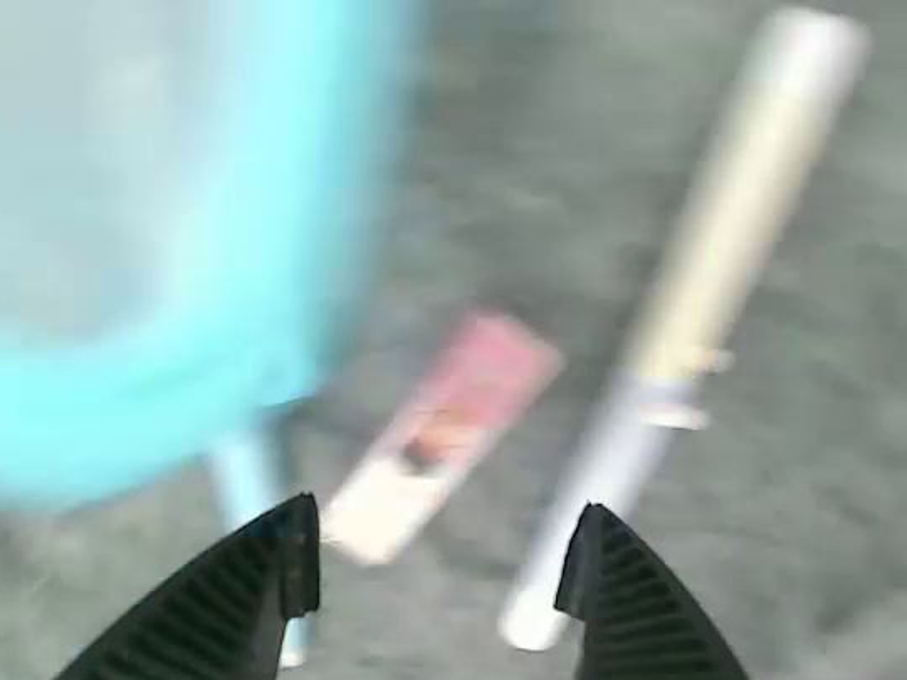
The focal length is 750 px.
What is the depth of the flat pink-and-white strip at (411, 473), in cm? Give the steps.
Physical size ≈ 6.5 cm
Edges: (347, 555), (527, 326)
Apparent size = √((527 − 347)² + (555 − 326)²) = 291 px
Distance from the camera = focal length × physical size ÷ apparent size = 750 × 6.5 ÷ 291 = 16.8 cm
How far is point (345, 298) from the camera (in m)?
0.157
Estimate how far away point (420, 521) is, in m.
0.173
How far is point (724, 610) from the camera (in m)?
0.181
